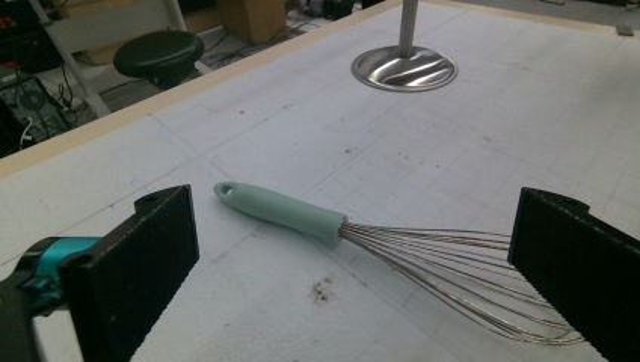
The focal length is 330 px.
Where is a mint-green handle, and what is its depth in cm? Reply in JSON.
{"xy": [254, 199], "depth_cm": 27.1}
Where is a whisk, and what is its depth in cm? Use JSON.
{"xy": [452, 260], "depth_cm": 24.0}
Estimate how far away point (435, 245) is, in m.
0.251
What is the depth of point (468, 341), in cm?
19.8
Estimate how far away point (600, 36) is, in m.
0.513
